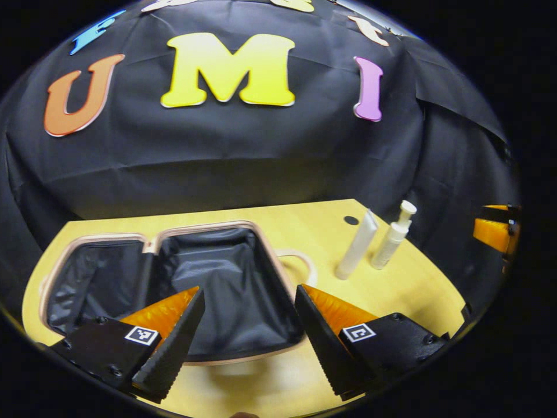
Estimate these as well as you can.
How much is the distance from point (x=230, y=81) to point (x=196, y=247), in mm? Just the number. 468
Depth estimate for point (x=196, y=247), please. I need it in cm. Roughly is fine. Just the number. 35
